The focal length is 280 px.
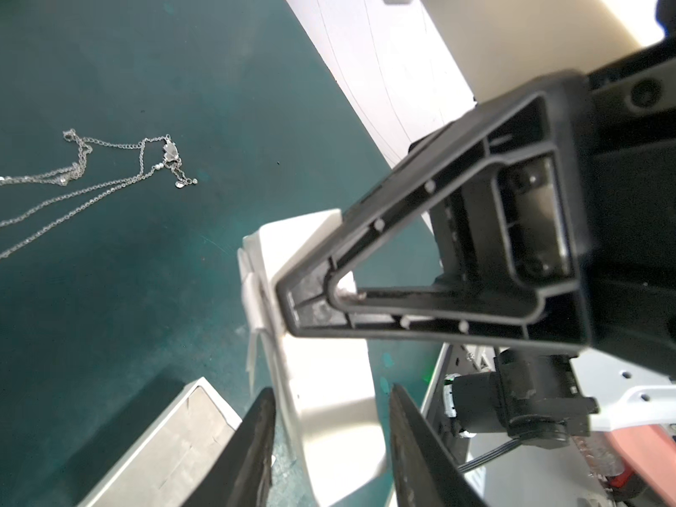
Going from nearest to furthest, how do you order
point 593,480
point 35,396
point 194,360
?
1. point 35,396
2. point 194,360
3. point 593,480

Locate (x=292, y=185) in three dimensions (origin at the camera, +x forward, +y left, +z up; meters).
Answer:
(0.351, 0.057, 0.079)

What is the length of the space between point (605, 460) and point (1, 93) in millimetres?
1009

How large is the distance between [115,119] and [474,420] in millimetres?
474

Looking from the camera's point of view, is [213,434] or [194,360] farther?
[194,360]

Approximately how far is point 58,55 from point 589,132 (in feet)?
1.149

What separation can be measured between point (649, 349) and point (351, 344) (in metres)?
0.073

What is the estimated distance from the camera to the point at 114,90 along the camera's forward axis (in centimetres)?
24.2

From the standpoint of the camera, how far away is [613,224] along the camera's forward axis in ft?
0.249

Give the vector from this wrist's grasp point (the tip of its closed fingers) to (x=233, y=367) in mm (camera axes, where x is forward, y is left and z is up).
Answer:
(126, 80, -36)

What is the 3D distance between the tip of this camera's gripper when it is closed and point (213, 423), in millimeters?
130

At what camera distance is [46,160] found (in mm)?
190

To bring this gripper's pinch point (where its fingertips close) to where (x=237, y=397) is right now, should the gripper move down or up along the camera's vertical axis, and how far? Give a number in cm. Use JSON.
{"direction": "down", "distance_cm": 5.5}

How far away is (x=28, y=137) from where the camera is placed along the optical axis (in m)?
0.187

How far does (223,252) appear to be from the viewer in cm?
25.4

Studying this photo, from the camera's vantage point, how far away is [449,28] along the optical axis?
8.8 cm

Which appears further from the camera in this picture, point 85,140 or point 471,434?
point 471,434

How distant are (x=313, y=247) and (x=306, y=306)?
17 millimetres

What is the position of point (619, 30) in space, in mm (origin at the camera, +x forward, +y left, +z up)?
(74, -73, 55)

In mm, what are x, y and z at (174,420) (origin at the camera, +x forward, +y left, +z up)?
(172, 99, -94)

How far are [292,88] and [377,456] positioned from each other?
47.3 cm

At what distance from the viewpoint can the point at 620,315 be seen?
0.245 ft

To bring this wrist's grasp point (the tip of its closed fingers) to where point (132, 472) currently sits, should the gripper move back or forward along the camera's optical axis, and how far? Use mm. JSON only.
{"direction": "forward", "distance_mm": 56}

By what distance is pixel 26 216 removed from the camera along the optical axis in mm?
172

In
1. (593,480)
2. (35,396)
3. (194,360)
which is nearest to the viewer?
(35,396)

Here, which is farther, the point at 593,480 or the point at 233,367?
the point at 593,480

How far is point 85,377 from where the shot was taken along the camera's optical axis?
164mm
